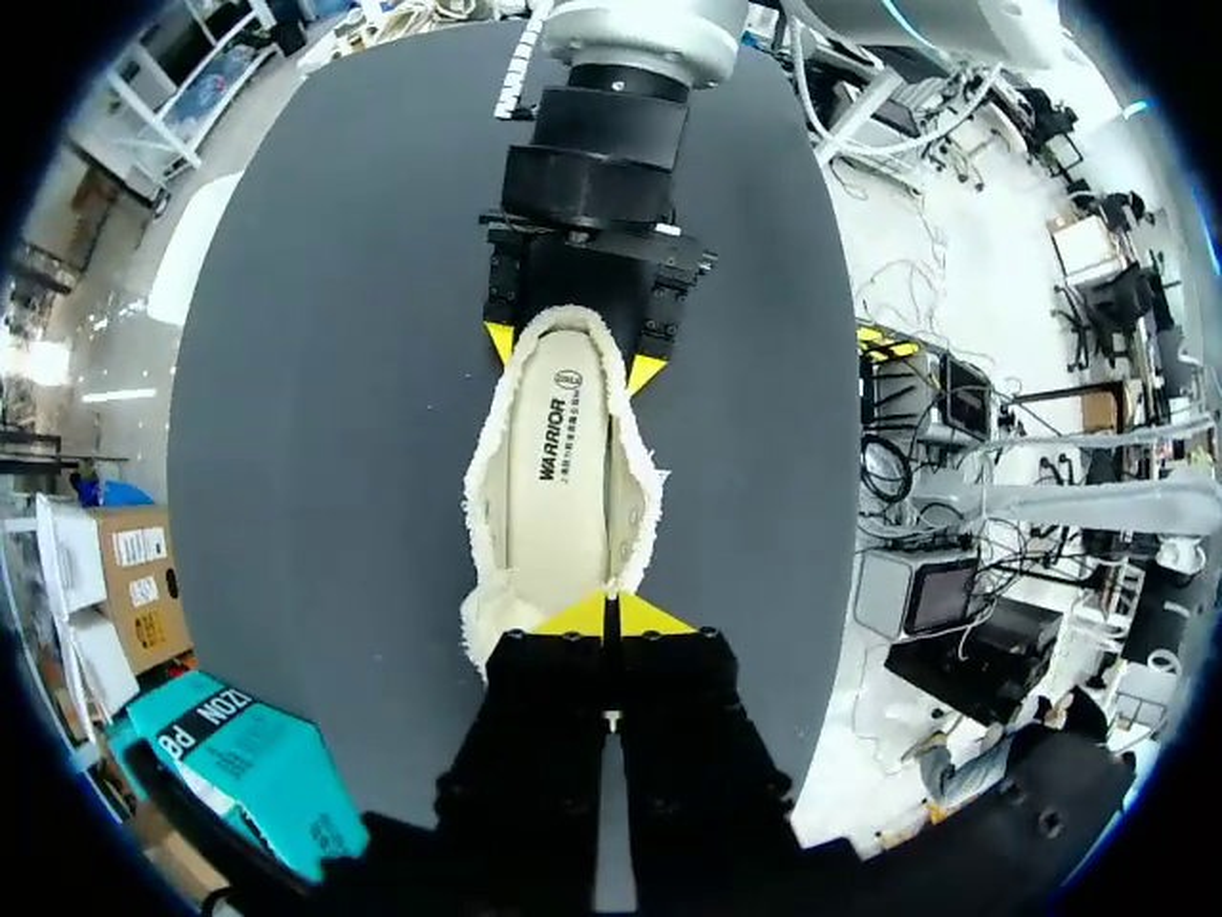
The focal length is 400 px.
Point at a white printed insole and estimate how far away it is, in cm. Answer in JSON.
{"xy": [558, 425], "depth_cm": 24.7}
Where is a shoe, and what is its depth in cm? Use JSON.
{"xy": [562, 488], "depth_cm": 24.8}
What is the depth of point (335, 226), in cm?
25.8
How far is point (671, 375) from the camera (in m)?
0.277
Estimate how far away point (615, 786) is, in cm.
26.1
